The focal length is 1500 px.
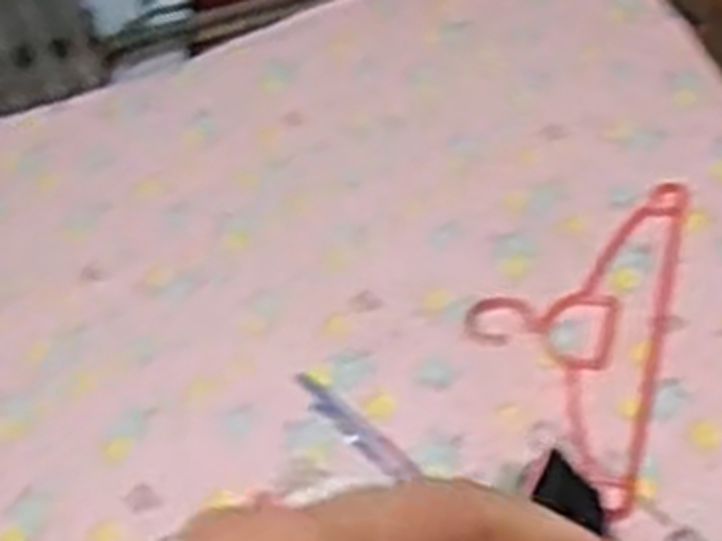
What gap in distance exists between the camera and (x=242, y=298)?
1.646 m

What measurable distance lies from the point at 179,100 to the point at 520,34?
439 mm

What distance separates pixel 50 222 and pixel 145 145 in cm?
16.2

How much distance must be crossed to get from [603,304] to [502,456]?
0.230 m

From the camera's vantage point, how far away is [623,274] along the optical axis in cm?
159.2

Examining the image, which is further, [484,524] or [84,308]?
[84,308]

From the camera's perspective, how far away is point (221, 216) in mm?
1760

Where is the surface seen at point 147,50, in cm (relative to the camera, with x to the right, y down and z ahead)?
(-38.7, -40.0, 274.5)

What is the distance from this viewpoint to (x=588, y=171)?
1712 mm

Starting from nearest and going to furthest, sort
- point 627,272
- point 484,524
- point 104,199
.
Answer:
point 484,524 → point 627,272 → point 104,199

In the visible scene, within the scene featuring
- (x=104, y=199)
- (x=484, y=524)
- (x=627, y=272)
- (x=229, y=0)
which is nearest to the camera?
(x=484, y=524)

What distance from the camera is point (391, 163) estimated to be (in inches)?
70.00

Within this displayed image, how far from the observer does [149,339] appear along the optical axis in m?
1.615

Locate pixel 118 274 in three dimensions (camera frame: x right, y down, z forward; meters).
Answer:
(-0.269, 0.004, 1.694)

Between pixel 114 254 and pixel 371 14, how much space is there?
0.519 meters

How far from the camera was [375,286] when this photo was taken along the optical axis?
5.327ft

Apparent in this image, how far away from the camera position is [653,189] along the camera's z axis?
5.502 feet

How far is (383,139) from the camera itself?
1811mm

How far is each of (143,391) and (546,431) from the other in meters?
0.409

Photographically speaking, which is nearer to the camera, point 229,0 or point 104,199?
point 104,199

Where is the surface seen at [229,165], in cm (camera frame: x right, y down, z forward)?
(-15.8, -12.7, 181.6)

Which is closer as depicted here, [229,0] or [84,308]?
[84,308]

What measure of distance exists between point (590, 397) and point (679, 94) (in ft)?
1.510
